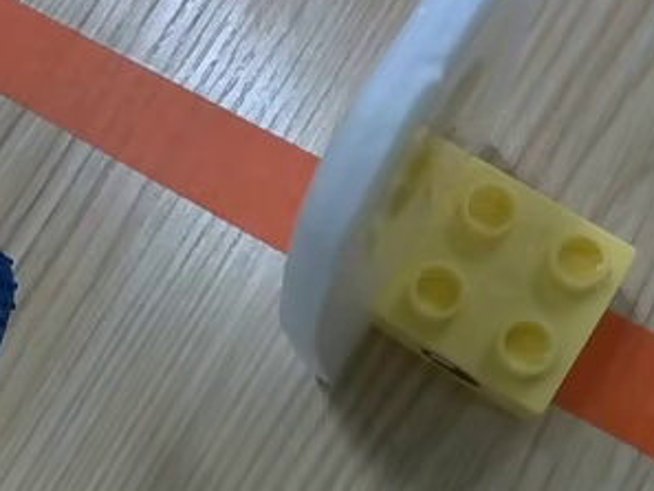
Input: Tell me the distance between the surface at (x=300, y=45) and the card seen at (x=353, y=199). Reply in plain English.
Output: Straight-line distance, the surface at (x=300, y=45) to the card seen at (x=353, y=199): 9.6 centimetres.
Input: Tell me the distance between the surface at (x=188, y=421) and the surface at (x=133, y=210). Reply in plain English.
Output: Straight-line distance, the surface at (x=188, y=421) to the surface at (x=133, y=210): 4.5 centimetres.
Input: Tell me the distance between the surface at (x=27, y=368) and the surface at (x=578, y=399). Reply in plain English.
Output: Straight-line distance, the surface at (x=27, y=368) to the surface at (x=578, y=399): 10.7 centimetres.
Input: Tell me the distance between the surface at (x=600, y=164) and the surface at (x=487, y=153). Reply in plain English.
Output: Straight-line distance, the surface at (x=600, y=164) to the surface at (x=487, y=153): 2.1 centimetres.
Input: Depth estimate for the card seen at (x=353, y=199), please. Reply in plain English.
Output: From the lens, the card seen at (x=353, y=199) is about 9.5 centimetres away.
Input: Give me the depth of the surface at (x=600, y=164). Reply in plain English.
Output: The camera sees the surface at (x=600, y=164) at a depth of 16.9 centimetres.
